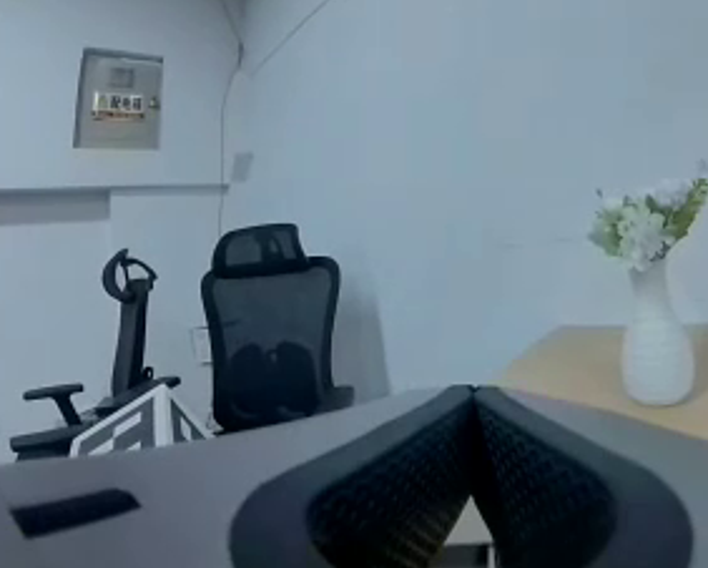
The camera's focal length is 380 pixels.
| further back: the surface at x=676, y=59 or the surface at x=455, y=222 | the surface at x=455, y=222 |
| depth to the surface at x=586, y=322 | 82.5 cm |
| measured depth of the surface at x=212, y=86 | 217.8 cm |
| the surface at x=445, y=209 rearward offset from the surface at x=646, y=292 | 72.5 cm |
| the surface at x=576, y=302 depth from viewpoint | 83.6 cm |
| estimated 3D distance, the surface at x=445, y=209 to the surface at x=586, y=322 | 53.4 cm |
